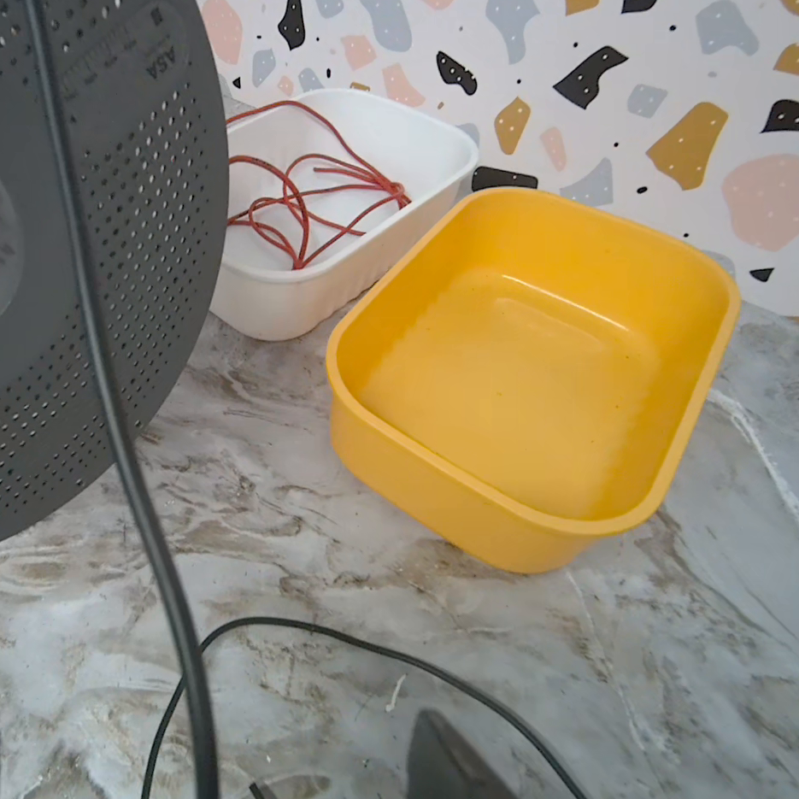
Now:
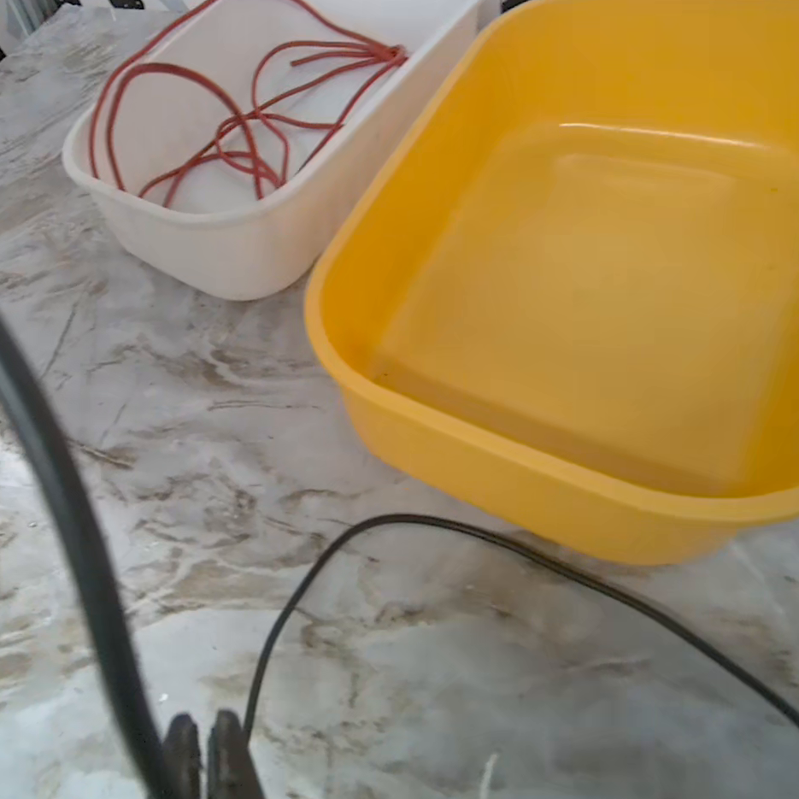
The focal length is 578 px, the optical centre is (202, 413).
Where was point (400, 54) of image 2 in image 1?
[400, 191]
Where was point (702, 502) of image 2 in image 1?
[555, 519]
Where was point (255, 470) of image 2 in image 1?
[256, 464]
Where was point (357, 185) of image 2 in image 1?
[360, 278]
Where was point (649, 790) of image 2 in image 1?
[495, 707]
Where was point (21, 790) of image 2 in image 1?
[51, 660]
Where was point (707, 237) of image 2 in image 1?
[583, 377]
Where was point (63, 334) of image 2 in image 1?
hidden
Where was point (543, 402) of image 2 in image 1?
[465, 460]
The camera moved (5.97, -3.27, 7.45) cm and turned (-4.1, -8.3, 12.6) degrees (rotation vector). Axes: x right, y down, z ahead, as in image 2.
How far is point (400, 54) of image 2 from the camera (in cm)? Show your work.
In image 1: (400, 191)
Lens distortion: small, but non-square pixels can throw off triangulation
Depth by eye ≈ 37.9 cm
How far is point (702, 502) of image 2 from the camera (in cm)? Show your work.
In image 1: (555, 519)
Lens distortion: small
With the camera's turn undone = (555, 519) rotated by (4.1, 8.3, -12.6) degrees = (691, 389)
Parallax in y = 389 - 502 = -113 px
Pixels from centre = 389 - 413 = -24 px
Depth = (focal length * move down - pixels from centre * move ahead) / parallax = (578 * (-3.27) - (-24) * 7.45) / (-113) = (-1890.06 - (-178.8)) / (-113) = -1711.26 / (-113) = 15.1 cm
